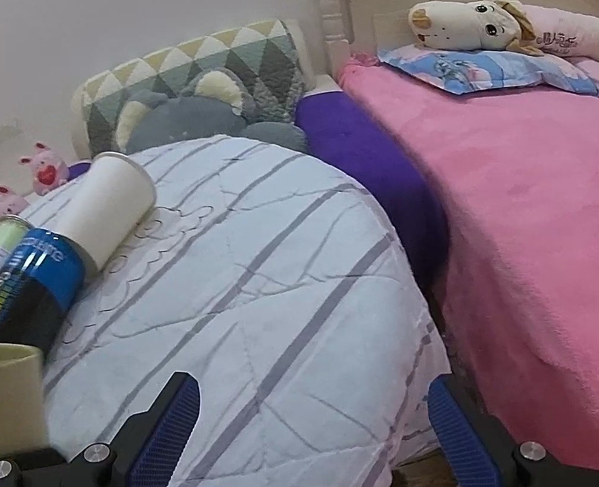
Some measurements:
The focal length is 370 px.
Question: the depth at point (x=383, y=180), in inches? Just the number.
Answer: 22.6

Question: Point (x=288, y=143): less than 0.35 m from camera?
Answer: nope

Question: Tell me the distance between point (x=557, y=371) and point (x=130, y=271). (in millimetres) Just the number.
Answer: 431

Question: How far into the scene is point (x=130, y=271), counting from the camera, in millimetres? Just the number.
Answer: 258

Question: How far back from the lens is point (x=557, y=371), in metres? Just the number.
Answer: 0.314

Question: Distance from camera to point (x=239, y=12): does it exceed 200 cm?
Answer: nope

